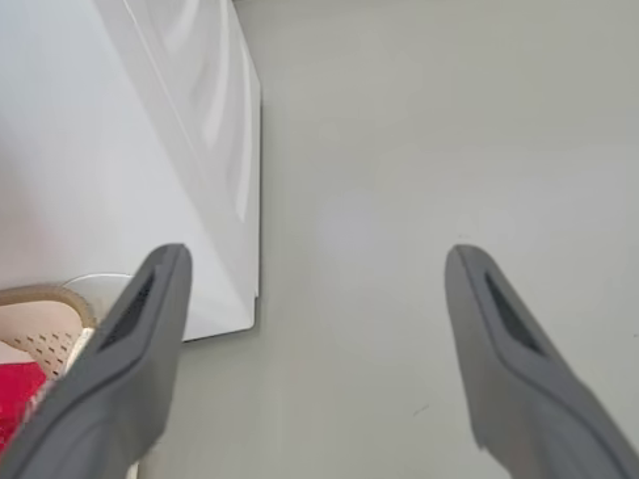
Judging by eye, the surface at (289, 126) is 84.3 centimetres from the camera.
Along the camera's viewing axis, the washing machine at (49, 17) is 37.0 centimetres out.
From the camera's viewpoint, the farther of the surface at (419, 467) and the surface at (610, 101) is the surface at (610, 101).
The depth of the surface at (555, 210) is 63.6 centimetres.
From the lens, the surface at (289, 244) is about 69.3 centimetres away.
Straight-line distance, the surface at (398, 425) to the washing machine at (49, 17): 38.7 centimetres.
distance from the surface at (610, 101) to the surface at (289, 126) is roughly 38.5 centimetres
